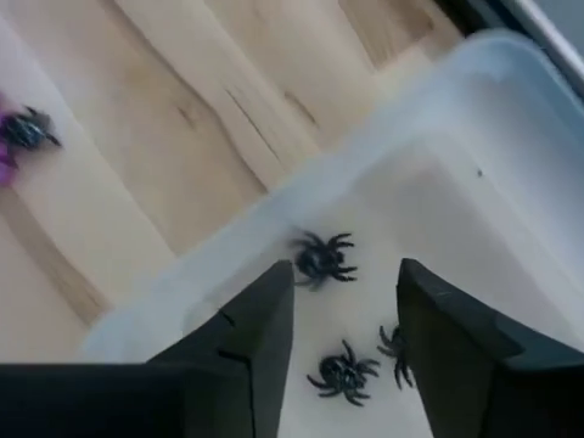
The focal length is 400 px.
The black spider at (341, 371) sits 3.6 inches from the gripper's fingertips.
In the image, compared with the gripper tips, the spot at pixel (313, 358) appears lower.
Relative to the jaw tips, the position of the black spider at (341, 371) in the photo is lower.
